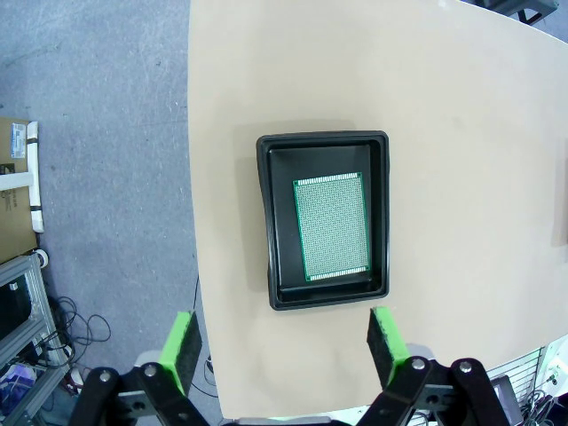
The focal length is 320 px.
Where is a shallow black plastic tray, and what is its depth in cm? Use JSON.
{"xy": [290, 157], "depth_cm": 34.2}
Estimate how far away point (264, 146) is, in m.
0.309
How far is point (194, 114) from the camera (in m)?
0.327
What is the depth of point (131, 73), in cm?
107.8
